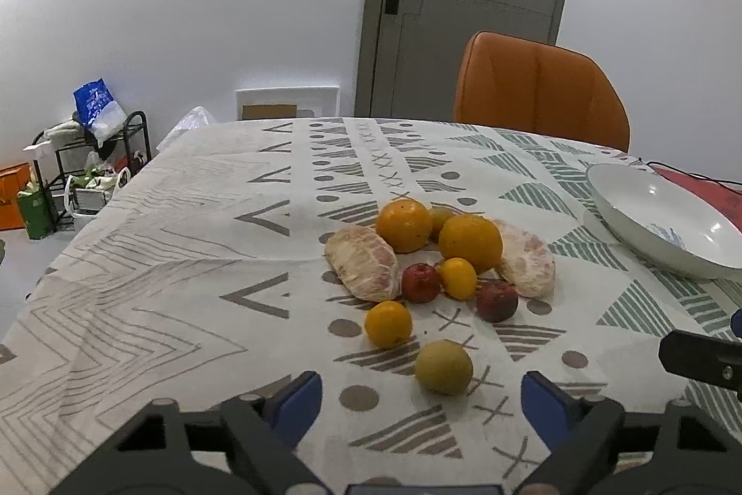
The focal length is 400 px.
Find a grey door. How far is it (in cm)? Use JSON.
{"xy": [466, 17], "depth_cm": 145.3}
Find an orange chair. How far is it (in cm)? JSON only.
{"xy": [541, 89], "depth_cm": 83.3}
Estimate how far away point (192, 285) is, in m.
0.222
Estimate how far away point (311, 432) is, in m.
0.163
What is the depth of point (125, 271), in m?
0.222
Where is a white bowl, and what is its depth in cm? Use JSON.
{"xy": [669, 226], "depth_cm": 39.4}
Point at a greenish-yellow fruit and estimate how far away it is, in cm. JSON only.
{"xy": [444, 368], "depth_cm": 18.4}
